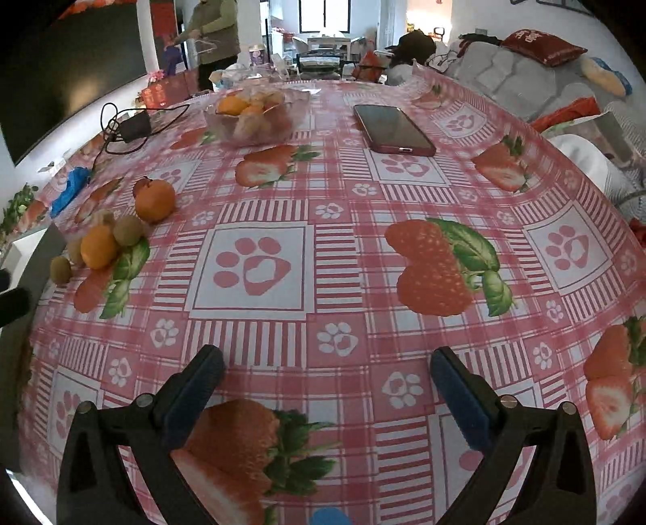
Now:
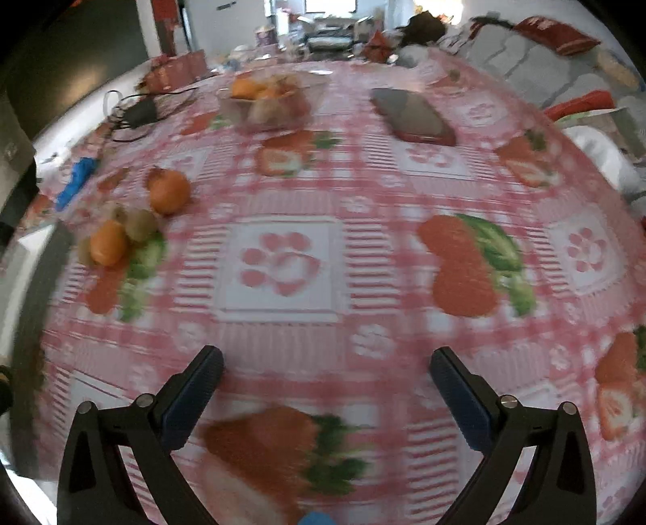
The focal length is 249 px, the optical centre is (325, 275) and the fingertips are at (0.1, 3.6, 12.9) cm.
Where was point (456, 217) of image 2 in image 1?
[429, 221]
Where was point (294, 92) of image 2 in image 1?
[276, 109]
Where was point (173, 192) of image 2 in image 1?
[159, 201]
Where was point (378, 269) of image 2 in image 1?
[347, 270]
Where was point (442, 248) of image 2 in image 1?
[413, 251]
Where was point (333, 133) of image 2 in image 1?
[313, 147]
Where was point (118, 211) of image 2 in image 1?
[107, 217]
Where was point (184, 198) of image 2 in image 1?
[170, 207]
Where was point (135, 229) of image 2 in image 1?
[121, 234]
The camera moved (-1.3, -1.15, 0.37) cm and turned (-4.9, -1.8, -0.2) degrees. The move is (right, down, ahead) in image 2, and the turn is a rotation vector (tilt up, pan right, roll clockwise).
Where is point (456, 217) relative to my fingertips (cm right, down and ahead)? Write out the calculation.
Match in image 1: (429, 221)
Lens distortion: too large to triangulate
Depth by eye ≈ 15.9 cm
Right of the camera ≈ 9.4 cm
Down from the camera ≈ -4.2 cm
Offset = (right, down, depth) − fingertips = (9.4, -4.2, 15.9) − (0.1, 3.6, 12.9) = (9.3, -7.8, 3.0) cm
Between the fingers? no
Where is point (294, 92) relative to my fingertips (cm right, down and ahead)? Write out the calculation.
Match in image 1: (276, 109)
Lens distortion: too large to triangulate
Depth by eye ≈ 18.7 cm
Right of the camera ≈ -2.9 cm
Down from the camera ≈ -17.2 cm
Offset = (right, down, depth) − fingertips = (-2.9, -17.2, 18.7) − (0.1, 3.6, 12.9) = (-3.0, -20.8, 5.8) cm
Between the fingers? no
